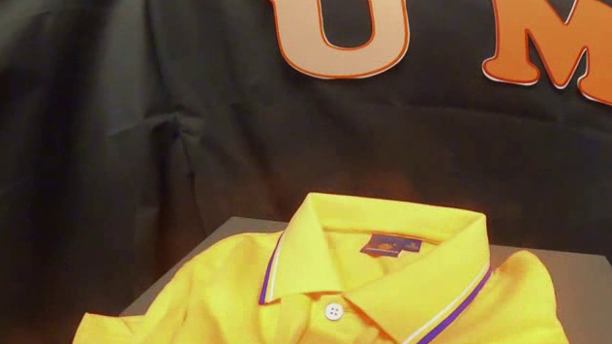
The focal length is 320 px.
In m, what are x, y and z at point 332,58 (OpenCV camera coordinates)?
(0.058, -0.304, 0.692)

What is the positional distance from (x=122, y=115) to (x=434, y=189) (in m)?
0.761

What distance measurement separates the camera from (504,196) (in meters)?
0.631

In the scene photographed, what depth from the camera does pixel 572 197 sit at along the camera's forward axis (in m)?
0.549

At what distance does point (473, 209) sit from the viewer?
0.675 metres

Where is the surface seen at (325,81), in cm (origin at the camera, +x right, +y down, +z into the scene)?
(4.4, -24.6, 72.1)

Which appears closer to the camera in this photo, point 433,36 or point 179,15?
point 433,36

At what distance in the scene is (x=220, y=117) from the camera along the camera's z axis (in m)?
0.834

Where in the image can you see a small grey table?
(596, 313)

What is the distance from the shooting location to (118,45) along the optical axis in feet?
2.075

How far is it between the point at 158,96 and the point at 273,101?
0.979 ft

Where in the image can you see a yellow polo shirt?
[208,332]

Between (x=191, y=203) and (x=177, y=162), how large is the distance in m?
0.145

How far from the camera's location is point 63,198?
1.786 ft

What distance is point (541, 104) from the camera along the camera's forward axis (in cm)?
52.9

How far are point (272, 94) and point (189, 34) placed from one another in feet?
1.007

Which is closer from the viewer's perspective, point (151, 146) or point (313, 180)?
point (151, 146)

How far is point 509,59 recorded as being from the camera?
0.528 m
